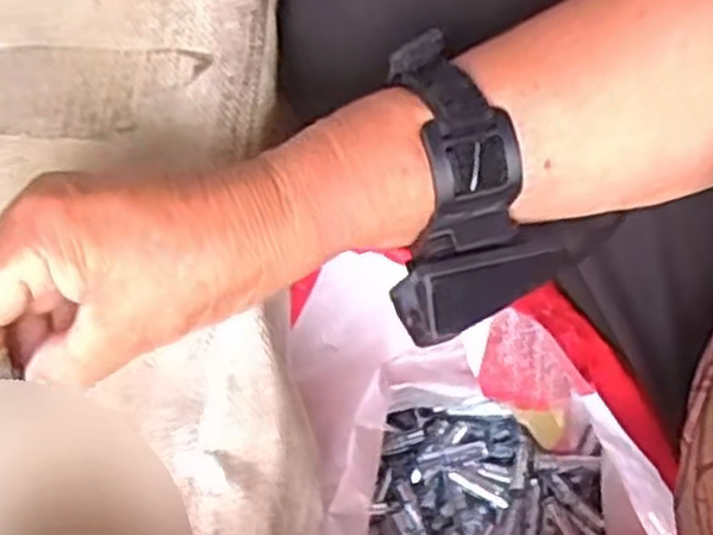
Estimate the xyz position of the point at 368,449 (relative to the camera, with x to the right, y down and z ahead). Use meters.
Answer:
(0.006, 0.090, 0.455)

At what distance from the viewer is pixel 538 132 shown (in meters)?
0.348

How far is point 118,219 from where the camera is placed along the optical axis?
1.037ft

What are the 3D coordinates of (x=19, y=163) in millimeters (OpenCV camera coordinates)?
(-137, -41, 417)

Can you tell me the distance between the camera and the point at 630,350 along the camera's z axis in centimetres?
43.4

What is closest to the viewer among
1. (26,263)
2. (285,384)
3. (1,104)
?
(26,263)

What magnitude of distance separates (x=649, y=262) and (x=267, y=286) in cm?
19.7

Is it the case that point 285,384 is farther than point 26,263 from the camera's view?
Yes

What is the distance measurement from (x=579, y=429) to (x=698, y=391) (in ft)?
0.583

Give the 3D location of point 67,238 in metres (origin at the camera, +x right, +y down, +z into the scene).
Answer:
(-0.090, -0.008, 0.313)

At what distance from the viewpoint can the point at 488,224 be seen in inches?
14.33

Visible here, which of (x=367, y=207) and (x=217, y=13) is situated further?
(x=217, y=13)

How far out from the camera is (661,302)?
1.427 feet

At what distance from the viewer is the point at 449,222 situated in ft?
1.170

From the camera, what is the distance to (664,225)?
429mm

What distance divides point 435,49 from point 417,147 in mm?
43

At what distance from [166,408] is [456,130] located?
0.155 metres

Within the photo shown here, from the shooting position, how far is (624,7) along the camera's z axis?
0.351 metres

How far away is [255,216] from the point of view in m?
0.326

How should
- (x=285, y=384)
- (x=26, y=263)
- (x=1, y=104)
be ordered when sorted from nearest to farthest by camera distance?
(x=26, y=263) < (x=285, y=384) < (x=1, y=104)

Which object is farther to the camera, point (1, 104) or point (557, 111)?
point (1, 104)

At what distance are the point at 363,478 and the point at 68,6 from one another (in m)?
0.247

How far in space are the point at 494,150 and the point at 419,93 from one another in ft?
0.113
